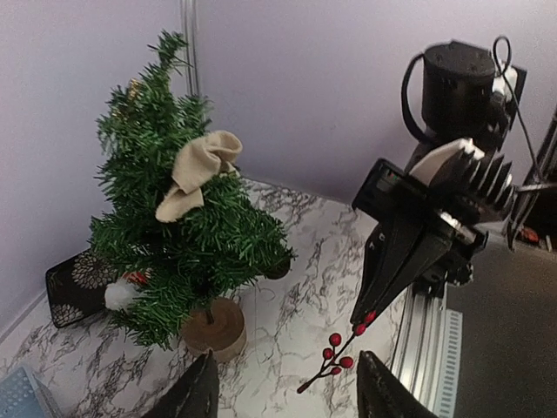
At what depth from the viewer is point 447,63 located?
0.168m

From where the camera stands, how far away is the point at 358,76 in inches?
25.59

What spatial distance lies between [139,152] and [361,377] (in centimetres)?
22.0

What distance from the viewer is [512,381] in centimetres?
36.5

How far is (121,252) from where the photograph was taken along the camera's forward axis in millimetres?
263

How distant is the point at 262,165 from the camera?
0.935m

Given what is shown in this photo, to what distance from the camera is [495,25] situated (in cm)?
43.0

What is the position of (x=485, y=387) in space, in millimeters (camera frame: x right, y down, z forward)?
(353, 303, 369)

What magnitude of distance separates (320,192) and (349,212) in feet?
0.564

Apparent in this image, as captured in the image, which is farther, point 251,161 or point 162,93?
point 251,161

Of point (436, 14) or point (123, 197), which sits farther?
point (436, 14)

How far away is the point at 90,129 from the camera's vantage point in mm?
571

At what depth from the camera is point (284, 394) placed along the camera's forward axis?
39.5 centimetres

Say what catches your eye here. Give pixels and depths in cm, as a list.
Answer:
- small white fluffy ball (116, 295): 29.3 cm

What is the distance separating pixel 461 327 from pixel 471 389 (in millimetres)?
131

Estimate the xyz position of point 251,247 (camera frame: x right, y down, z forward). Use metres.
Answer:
(-0.031, 0.032, 0.282)

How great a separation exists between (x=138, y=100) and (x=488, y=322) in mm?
676

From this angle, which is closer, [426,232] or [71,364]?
[426,232]
